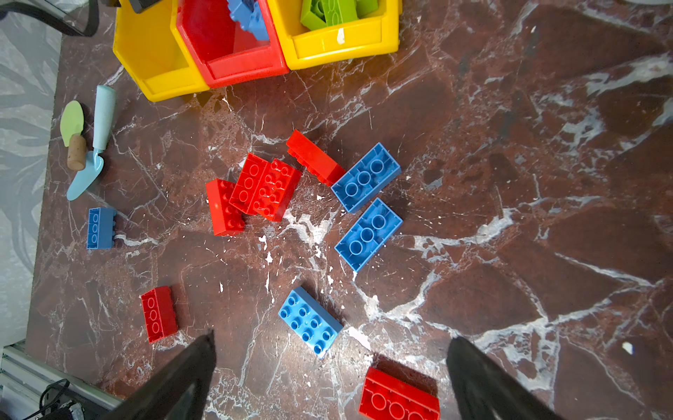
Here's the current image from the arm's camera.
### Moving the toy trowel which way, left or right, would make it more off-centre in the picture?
left

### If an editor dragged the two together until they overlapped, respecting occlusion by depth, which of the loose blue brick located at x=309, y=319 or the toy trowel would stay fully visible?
the loose blue brick

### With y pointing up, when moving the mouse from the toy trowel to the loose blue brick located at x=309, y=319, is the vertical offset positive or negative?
negative

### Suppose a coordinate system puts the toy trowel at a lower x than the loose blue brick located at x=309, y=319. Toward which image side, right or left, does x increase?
right

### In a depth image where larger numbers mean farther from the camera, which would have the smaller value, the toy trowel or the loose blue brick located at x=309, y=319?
the loose blue brick

